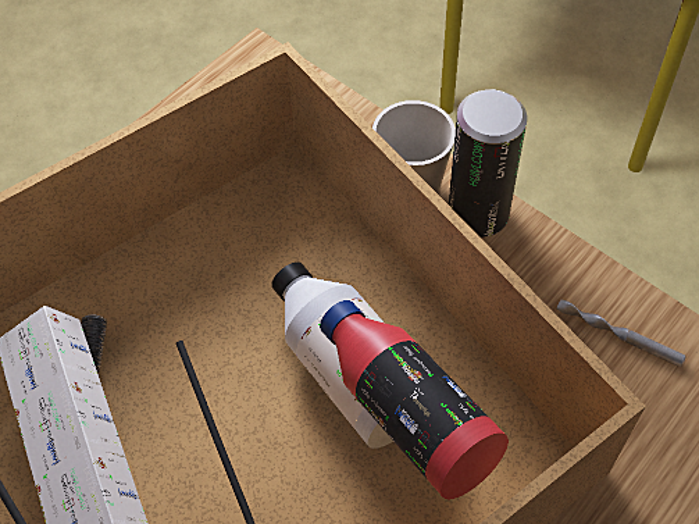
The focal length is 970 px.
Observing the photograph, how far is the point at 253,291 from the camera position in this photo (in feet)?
2.622

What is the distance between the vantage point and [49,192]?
0.732m

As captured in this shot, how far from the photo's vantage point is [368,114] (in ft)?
2.952

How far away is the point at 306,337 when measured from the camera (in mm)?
713

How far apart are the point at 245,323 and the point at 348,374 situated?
0.166m

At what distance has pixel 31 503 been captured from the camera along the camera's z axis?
2.334ft

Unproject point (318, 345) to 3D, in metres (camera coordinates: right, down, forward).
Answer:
(-0.022, 0.060, 0.706)

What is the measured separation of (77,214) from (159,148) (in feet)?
0.267

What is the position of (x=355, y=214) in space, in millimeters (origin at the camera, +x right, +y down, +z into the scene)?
(5, -41, 837)

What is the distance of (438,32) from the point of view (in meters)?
2.010

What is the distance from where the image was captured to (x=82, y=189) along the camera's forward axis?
2.466 ft

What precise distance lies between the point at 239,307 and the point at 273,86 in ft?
0.601

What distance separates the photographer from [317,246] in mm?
820

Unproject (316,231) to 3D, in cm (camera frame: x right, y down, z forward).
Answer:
(-2.8, -2.6, 82.9)

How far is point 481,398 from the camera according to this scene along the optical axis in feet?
2.437
